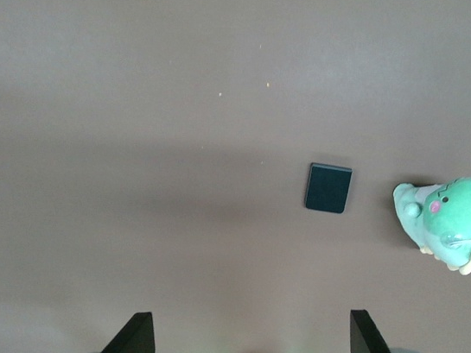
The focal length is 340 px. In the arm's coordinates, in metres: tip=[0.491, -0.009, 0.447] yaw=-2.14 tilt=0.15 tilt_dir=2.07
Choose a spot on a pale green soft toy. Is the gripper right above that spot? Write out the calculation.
Pale green soft toy: at (455, 219)
Where the gripper would land: (283, 167)
Gap right in the image ≈ 0.232 m
Gap up in the image ≈ -0.043 m
Image right, in the arm's axes = (cos(yaw), sin(yaw)) = (cos(-2.14), sin(-2.14)) = (-0.539, -0.842)
Image up, in the arm's axes = (-sin(yaw), cos(yaw)) = (0.842, -0.539)
Move = gap right · image right + gap up · image up = 0.232 · (-0.539, -0.842) + (-0.043) · (0.842, -0.539) = (-0.161, -0.172) m
Target = tip + move = (0.491, -0.009) + (-0.161, -0.172) = (0.330, -0.181) m
Length of the move = √((-0.161)² + (-0.172)²) = 0.236 m
Lined up (within 0.02 m)? 0.236 ≥ 0.02, so no
